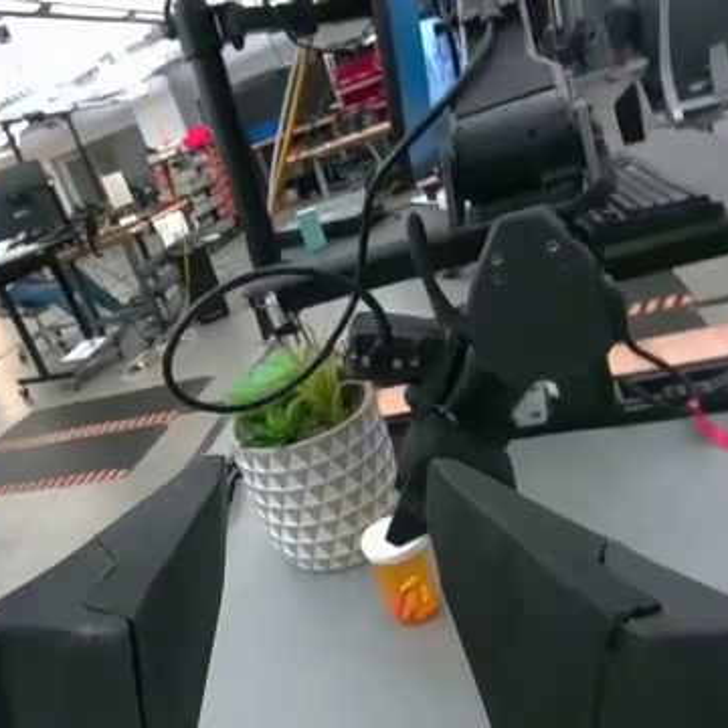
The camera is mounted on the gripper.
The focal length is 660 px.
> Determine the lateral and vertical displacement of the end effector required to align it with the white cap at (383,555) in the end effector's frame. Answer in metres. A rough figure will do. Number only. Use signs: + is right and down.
[0.06, 0.21]
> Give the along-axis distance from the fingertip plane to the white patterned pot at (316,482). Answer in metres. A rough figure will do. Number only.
0.35
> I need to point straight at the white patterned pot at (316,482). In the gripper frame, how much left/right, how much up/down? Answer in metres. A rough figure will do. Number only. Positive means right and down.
[0.02, 0.20]
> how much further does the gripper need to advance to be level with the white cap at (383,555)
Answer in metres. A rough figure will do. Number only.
0.27
